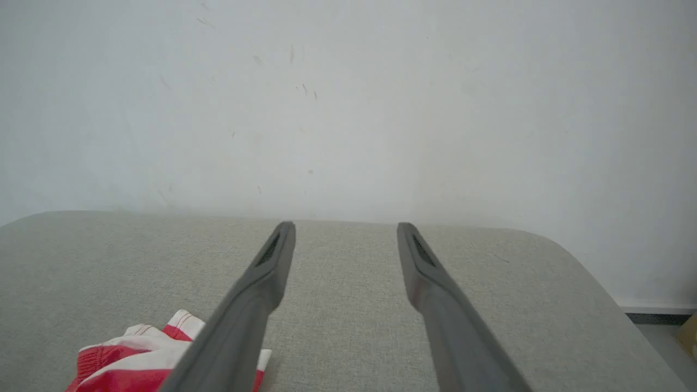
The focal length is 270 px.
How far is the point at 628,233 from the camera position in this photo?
51.6 cm

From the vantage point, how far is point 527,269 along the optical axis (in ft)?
1.15

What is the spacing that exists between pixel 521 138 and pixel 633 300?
518 mm

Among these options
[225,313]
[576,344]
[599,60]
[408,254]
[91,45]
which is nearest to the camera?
[225,313]

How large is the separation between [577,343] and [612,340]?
0.04 meters

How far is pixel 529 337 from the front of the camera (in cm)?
26.1

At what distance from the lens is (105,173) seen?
2.136ft

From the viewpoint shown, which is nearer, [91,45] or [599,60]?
[599,60]

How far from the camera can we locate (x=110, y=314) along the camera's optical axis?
28.6 centimetres

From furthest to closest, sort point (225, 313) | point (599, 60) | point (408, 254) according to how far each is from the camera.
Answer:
point (599, 60), point (408, 254), point (225, 313)

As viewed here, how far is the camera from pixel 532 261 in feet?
1.21

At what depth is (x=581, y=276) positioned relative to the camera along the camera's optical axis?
1.137 feet

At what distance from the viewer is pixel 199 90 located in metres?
0.51

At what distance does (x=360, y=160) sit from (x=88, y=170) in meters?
0.70

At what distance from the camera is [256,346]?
0.236 feet

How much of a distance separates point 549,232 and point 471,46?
0.40 meters

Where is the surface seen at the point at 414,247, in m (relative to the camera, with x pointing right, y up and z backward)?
(0.023, -0.011, -0.094)

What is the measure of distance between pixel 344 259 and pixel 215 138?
39.7 centimetres

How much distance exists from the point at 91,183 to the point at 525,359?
96.7 centimetres

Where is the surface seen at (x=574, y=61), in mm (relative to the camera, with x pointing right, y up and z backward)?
(345, 235, -393)

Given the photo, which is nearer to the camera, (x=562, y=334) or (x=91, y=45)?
(x=562, y=334)

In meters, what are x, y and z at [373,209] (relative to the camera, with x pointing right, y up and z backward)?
(0.054, 0.013, -0.580)

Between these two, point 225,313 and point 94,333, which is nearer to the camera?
point 225,313
